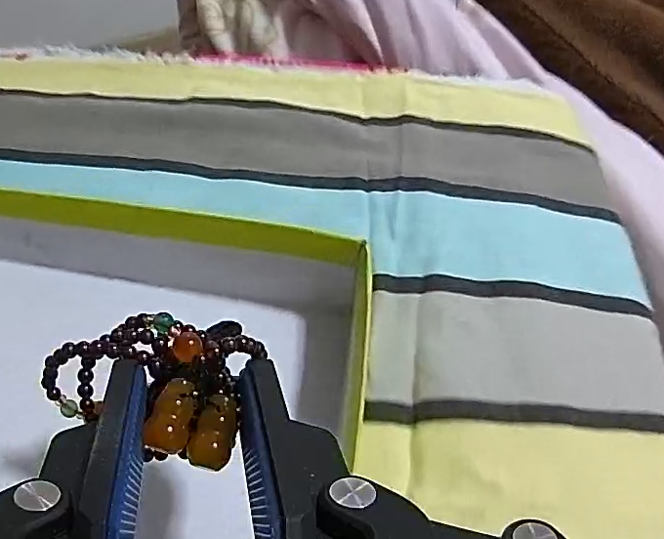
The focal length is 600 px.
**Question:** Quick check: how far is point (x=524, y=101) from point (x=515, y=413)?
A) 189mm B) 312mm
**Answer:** A

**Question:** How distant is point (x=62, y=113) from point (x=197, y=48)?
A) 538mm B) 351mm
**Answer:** B

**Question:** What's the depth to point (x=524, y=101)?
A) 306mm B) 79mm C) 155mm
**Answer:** A

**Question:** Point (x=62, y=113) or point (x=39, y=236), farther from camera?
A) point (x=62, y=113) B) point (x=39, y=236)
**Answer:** A

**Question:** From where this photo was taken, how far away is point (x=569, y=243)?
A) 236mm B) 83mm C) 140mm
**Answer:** A

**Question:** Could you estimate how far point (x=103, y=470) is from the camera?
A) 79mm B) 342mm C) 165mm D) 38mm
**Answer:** A

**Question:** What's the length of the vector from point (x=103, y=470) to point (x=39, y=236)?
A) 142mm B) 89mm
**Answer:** A

